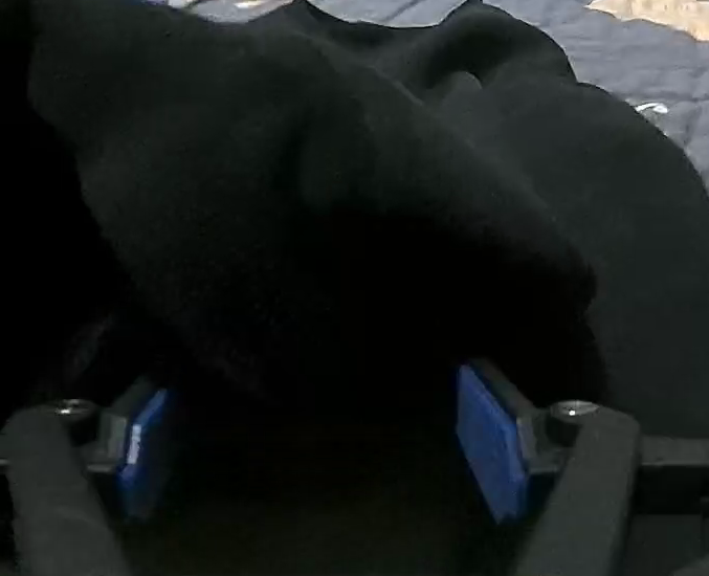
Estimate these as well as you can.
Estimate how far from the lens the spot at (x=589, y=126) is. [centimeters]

Roughly 38.9 centimeters.

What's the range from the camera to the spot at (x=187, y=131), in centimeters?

Roughly 14.4 centimeters.

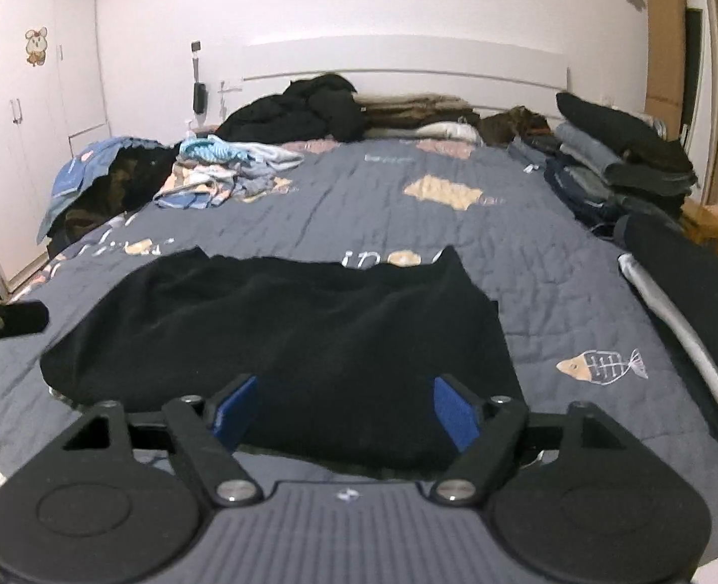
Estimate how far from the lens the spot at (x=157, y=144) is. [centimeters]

Roughly 131.7 centimeters.

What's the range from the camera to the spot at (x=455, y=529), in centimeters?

Roughly 4.6 centimeters.

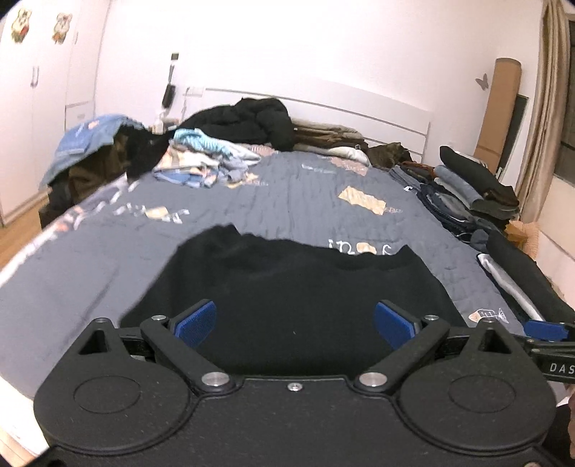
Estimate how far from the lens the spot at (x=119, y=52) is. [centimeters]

Roughly 148.1 centimeters.

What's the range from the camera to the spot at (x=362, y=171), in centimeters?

Roughly 145.6 centimeters.

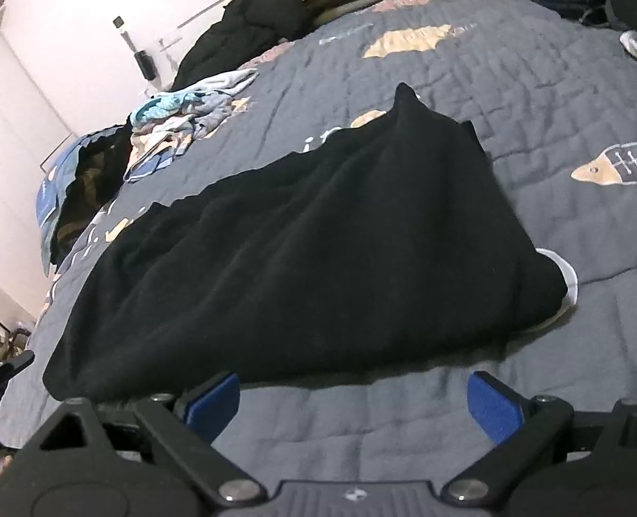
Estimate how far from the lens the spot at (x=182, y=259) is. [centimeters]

Roughly 43.6 centimeters.

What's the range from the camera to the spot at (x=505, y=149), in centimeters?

Roughly 36.9 centimeters.

